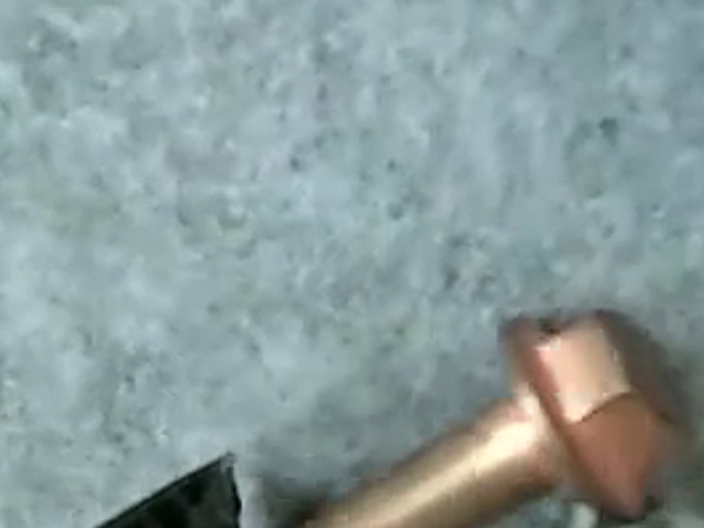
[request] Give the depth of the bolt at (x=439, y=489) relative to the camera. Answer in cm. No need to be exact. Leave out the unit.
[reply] 11
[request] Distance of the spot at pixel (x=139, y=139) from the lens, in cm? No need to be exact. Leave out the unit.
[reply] 11
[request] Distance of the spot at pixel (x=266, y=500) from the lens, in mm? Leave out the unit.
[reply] 124
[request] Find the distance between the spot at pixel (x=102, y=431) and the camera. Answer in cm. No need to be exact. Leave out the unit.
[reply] 12
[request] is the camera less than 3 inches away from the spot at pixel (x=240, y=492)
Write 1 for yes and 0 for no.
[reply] 0
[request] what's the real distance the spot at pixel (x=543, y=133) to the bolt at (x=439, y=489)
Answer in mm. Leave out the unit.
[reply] 34
